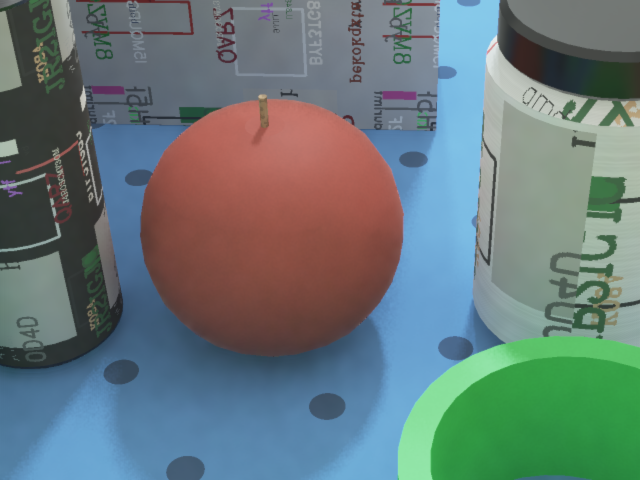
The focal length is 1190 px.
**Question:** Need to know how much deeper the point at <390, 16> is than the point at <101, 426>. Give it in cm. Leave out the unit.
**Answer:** 9.2

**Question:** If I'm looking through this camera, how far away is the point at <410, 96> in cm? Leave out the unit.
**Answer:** 48.3

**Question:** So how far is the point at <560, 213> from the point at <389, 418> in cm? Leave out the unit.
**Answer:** 8.3

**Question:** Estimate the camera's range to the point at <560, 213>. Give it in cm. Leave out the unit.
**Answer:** 34.1

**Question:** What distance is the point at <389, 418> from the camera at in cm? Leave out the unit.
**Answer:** 36.9

